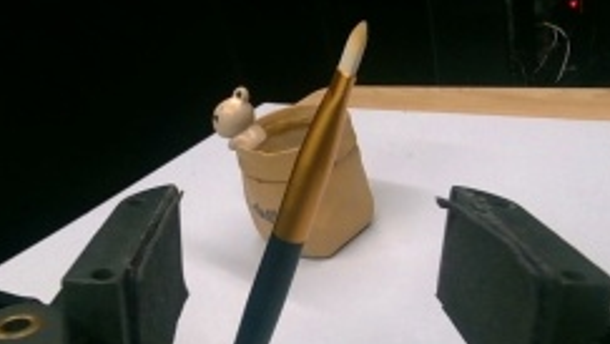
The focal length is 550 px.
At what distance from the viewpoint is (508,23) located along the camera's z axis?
1.538 meters

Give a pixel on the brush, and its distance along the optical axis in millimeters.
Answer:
[292, 227], 114 millimeters

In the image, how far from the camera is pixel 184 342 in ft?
0.987

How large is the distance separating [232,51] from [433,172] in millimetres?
1063

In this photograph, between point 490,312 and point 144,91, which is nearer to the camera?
point 490,312

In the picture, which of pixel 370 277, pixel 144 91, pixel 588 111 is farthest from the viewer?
pixel 144 91

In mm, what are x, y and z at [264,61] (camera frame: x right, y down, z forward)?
(-108, -288, 1458)

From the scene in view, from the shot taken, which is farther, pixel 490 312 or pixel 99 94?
pixel 99 94

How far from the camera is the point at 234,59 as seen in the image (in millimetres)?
1385

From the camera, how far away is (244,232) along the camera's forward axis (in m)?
0.395

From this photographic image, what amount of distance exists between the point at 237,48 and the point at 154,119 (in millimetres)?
302

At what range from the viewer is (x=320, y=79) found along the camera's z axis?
1.604 metres

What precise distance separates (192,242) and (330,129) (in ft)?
1.020

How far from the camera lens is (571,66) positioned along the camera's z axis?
178.1 centimetres

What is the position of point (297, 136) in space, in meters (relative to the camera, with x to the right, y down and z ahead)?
(-0.006, -0.023, 0.371)

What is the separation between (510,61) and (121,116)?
1076 millimetres

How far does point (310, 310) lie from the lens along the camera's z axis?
0.298 metres

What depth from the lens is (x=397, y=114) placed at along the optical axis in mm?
512
